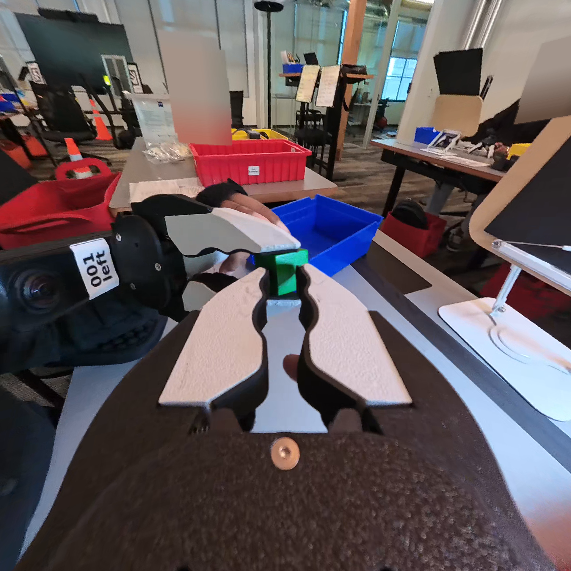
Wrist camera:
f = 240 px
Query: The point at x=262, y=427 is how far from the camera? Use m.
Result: Roughly 0.308 m
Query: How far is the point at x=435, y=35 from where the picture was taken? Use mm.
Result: Roughly 3642 mm
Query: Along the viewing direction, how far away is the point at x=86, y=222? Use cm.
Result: Roughly 66.3 cm
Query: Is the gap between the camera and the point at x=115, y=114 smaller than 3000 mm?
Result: No
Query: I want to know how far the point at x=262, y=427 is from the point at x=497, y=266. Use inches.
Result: Roughly 93.1 in
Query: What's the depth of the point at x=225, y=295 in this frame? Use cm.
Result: Roughly 10.3 cm
